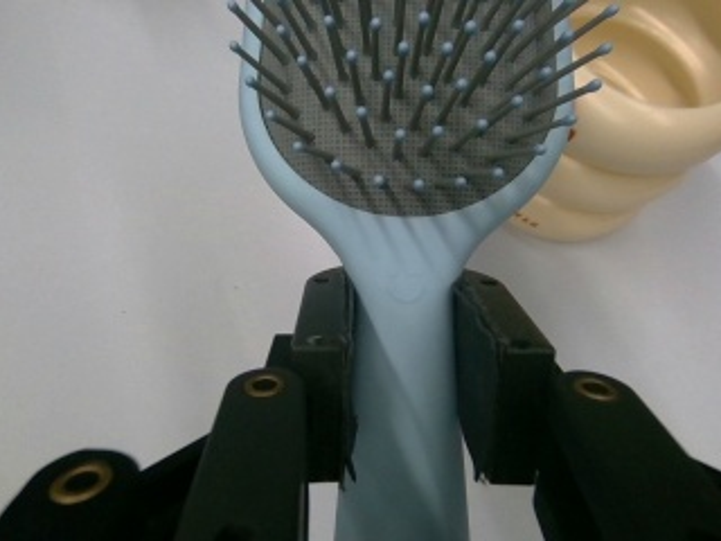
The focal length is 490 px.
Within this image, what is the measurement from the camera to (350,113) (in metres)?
0.093

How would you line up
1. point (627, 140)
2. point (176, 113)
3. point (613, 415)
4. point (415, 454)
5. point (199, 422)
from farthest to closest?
point (176, 113), point (199, 422), point (627, 140), point (415, 454), point (613, 415)

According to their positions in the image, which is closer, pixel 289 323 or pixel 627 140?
pixel 627 140

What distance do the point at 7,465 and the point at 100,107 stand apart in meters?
0.189

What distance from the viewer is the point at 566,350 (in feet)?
0.810

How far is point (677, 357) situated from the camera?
0.250 metres

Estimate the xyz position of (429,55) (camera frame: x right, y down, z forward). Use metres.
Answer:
(0.013, -0.041, 0.093)

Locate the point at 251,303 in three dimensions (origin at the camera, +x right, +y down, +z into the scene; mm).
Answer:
(-54, 16, 242)

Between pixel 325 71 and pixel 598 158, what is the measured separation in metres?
0.142

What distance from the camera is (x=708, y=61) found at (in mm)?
217

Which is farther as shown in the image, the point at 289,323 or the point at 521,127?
the point at 289,323

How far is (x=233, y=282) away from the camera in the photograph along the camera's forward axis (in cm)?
24.5

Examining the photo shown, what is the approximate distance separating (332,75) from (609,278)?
0.224 metres

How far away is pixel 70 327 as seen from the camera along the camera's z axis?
230 millimetres

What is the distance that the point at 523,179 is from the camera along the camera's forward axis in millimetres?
95

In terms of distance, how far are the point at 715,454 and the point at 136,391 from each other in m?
0.275

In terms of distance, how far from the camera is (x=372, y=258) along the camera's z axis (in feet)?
0.308

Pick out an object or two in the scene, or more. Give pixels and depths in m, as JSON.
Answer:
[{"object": "cream ribbed cup", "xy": [652, 125], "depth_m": 0.179}, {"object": "light blue hairbrush", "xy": [404, 125], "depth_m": 0.094}]
